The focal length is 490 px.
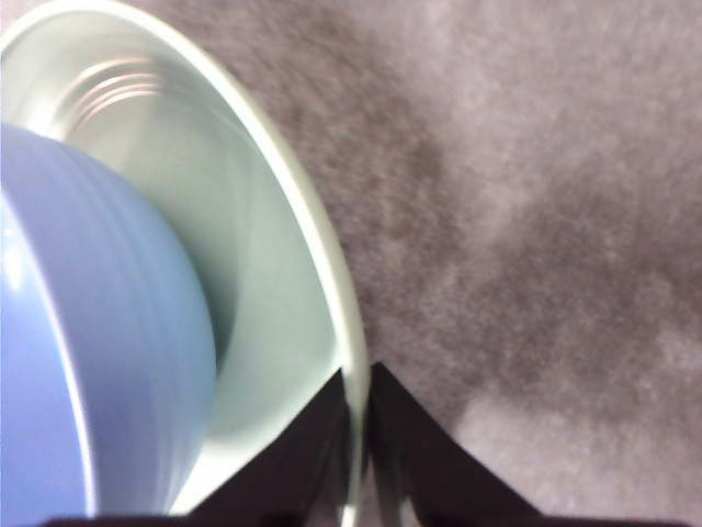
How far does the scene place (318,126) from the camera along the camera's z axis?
127mm

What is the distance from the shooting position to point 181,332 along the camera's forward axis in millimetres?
116

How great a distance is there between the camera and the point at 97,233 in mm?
104

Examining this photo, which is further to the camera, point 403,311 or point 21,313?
point 21,313

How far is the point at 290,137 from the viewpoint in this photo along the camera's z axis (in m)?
0.13

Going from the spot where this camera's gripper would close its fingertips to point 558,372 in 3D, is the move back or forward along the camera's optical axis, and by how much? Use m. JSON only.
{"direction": "back", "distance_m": 0.022}

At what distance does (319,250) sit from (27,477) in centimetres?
11.7

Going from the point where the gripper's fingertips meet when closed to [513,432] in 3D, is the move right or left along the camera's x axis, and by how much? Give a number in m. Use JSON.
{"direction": "right", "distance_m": 0.032}

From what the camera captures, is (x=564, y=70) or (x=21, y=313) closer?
(x=564, y=70)

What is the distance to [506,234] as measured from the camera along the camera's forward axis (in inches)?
4.11

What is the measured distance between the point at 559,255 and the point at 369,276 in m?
0.05

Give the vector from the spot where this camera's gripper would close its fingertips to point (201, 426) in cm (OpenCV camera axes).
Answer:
(-4.1, 1.2, 0.2)

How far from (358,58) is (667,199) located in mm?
72

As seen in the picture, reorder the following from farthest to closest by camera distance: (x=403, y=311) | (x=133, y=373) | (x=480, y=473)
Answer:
(x=403, y=311)
(x=133, y=373)
(x=480, y=473)

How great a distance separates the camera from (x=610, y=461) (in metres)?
0.10

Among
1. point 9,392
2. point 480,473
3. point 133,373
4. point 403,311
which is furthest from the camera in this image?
point 9,392

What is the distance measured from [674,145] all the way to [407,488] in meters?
0.07

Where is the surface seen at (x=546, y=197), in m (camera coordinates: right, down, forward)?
(0.037, -0.013, 0.099)

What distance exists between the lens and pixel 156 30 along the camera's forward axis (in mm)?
121

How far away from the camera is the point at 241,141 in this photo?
13.2 cm

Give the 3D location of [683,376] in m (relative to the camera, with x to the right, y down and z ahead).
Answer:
(0.058, 0.020, 0.089)

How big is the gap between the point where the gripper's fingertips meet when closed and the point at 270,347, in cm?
3.3

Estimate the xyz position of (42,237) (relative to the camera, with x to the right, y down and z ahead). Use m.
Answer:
(-0.060, -0.005, 0.094)

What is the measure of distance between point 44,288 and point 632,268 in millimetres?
108

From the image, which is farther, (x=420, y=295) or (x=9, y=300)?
(x=9, y=300)

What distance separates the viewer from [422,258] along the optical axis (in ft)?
0.38
